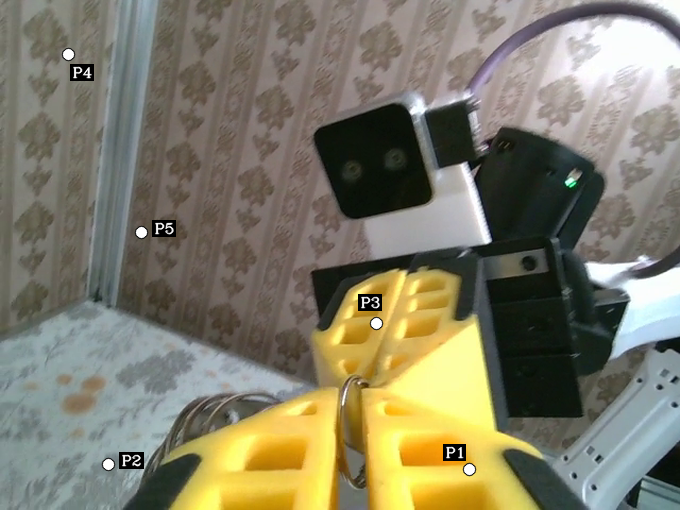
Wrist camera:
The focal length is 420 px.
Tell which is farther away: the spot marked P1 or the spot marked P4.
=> the spot marked P4
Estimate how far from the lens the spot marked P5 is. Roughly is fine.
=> about 31in
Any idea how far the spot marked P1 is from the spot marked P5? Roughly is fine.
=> about 33in
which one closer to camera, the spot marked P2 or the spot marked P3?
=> the spot marked P3
